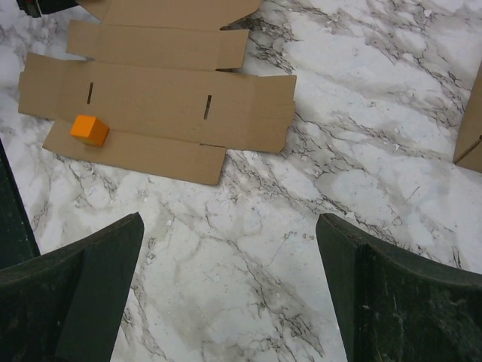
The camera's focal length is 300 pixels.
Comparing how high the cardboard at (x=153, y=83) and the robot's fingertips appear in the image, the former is higher.
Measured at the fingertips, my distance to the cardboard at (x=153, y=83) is 293 millimetres.
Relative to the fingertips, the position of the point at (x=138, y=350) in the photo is lower.
